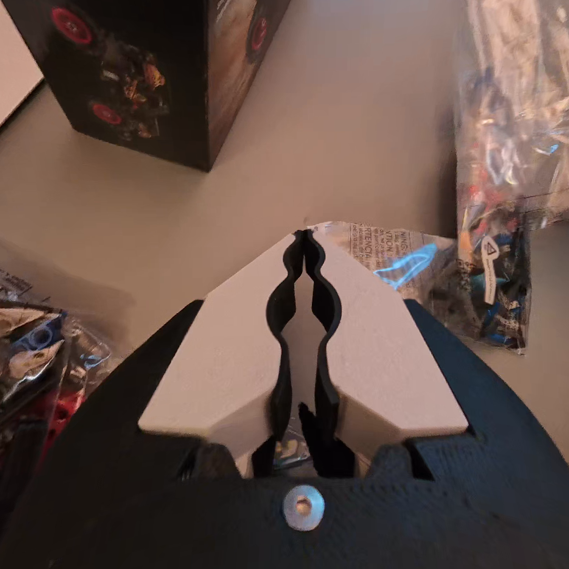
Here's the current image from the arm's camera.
Is the point at (x=191, y=451) less than 4 cm from the camera? Answer: No
what depth is the point at (x=267, y=12) at
Use cm. Answer: 16.0 cm
need distance the point at (x=525, y=282) to the point at (x=130, y=259)
Use cm. Answer: 21.8 cm
Along the viewing direction, how far away is the point at (x=525, y=282)? Use cm. Answer: 19.2 cm
What's the z-distance of the point at (x=412, y=203) from the camera? Use cm. Answer: 21.5 cm
What is the true 3D distance from the point at (x=267, y=12) to the point at (x=77, y=127)? Use cm. Answer: 10.9 cm
